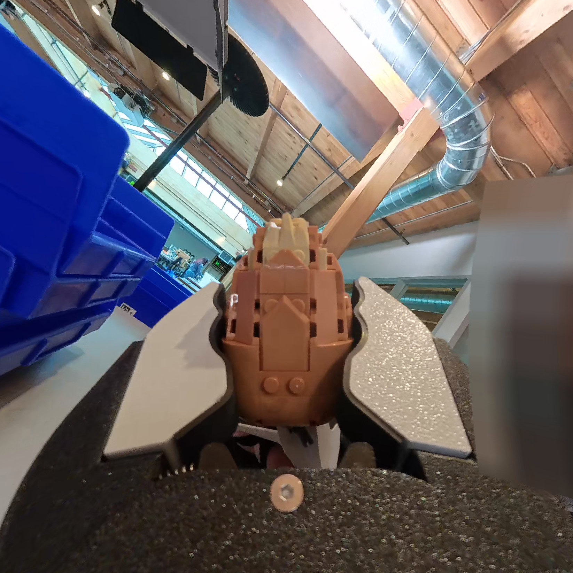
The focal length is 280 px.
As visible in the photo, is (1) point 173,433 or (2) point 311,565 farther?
(1) point 173,433

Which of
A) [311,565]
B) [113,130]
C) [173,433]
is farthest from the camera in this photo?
[113,130]

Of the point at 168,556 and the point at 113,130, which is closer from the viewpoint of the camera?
the point at 168,556

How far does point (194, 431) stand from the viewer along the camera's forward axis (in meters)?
0.063

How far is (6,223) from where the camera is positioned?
0.134 metres

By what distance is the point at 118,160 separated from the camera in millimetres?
143

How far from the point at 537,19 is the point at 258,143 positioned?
3.639 meters

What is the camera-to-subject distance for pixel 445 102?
1680mm

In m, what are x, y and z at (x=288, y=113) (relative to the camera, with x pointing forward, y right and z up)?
(3.993, 0.035, 2.343)

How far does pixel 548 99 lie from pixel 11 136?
2968mm

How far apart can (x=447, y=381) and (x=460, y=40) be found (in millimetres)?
2922

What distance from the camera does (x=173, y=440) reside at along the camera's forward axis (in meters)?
0.060

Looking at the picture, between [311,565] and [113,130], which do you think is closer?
[311,565]

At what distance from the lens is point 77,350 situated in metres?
0.306

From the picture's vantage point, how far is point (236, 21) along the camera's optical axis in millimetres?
1910

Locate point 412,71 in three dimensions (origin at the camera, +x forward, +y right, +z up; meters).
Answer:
(1.664, 0.723, 1.211)

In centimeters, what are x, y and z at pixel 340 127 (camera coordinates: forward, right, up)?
(211.9, 40.0, 114.6)

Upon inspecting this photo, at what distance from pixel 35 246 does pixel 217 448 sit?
142mm

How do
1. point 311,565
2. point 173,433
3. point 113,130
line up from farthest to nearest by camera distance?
point 113,130 → point 173,433 → point 311,565

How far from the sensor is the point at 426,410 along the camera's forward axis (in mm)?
66

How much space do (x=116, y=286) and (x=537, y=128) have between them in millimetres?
3048

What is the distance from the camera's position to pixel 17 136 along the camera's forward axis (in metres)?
0.132

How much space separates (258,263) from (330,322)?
0.111 feet
